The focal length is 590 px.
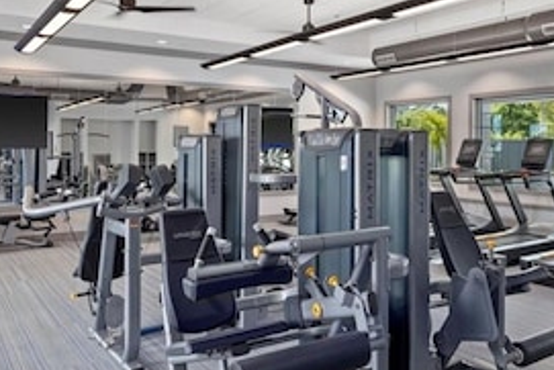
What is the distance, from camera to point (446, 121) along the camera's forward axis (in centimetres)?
1010

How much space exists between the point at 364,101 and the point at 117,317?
25.8ft

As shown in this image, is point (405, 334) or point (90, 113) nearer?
point (405, 334)

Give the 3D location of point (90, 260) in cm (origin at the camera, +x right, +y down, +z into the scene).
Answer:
(-139, 56, 475)

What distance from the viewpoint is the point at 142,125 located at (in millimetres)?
18438

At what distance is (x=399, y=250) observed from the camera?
322 cm

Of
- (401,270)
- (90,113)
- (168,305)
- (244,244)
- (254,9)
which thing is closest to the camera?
(401,270)

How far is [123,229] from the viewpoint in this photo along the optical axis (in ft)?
13.5

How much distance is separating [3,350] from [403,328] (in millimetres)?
2759

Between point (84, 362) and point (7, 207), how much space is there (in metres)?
6.02

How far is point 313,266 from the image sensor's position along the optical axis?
11.4 feet

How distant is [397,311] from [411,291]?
0.48 feet

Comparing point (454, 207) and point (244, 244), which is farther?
point (244, 244)

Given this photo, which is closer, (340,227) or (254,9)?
(340,227)

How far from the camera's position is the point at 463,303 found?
10.5ft

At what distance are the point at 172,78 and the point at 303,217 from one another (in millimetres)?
6543

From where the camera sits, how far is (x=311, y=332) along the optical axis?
9.68ft

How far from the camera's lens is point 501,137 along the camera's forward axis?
9212 mm

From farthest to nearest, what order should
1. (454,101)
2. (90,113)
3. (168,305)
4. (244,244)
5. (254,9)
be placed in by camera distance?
(90,113)
(454,101)
(254,9)
(244,244)
(168,305)

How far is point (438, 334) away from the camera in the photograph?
3.41 m

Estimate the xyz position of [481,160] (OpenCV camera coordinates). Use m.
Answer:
(3.44, -0.42, 9.50)

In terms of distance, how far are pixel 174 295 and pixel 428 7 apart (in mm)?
3289

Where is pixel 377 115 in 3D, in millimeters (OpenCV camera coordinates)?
(2024, -1397, 11460)
